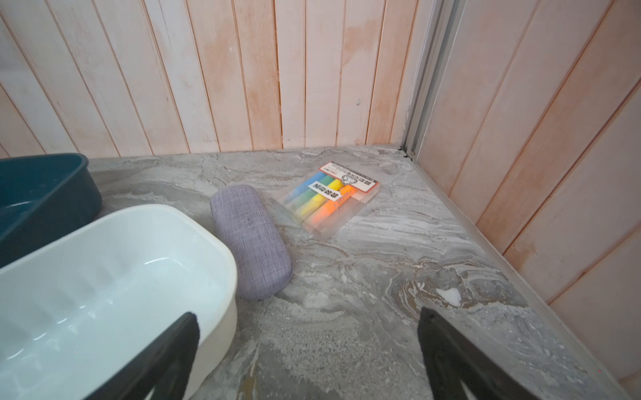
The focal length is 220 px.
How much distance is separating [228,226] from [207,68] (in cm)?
31.3

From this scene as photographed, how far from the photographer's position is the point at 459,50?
0.36 m

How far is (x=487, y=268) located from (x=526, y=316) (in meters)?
0.05

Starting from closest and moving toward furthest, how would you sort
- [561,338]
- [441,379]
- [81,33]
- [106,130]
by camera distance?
[441,379], [561,338], [81,33], [106,130]

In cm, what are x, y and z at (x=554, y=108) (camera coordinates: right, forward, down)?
(26.5, 23.8, -8.7)

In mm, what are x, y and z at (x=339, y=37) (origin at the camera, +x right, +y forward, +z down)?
(60, 390, -260)

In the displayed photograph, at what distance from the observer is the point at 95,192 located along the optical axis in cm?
30.7

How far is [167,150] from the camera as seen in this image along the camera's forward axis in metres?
0.48

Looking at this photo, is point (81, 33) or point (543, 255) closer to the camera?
point (543, 255)

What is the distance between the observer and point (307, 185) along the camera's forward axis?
1.084 feet

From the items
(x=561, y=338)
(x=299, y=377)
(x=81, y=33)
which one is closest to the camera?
(x=299, y=377)

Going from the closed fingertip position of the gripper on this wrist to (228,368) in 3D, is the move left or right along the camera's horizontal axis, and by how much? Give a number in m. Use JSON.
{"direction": "left", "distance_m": 0.058}

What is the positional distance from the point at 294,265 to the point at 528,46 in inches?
14.00

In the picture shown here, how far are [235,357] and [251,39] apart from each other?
42.9 centimetres

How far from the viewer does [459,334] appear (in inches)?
2.94

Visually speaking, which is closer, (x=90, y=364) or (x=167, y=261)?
(x=90, y=364)

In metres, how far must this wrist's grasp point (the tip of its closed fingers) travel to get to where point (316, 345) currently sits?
0.11

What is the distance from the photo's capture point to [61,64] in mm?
386

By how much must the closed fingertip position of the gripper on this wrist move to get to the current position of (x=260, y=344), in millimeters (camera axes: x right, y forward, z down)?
(-36, 91, 65)

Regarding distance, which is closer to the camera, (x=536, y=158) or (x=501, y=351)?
(x=501, y=351)

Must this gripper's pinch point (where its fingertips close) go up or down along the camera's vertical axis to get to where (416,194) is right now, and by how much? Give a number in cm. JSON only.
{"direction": "up", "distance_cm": 5.3}

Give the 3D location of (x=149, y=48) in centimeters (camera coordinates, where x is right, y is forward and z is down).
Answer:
(-26.8, 38.4, -23.9)

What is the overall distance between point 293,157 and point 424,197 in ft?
0.77

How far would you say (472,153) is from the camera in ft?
1.14

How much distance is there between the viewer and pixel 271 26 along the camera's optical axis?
0.38 metres

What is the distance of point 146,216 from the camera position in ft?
0.72

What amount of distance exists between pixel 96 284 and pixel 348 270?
0.25 meters
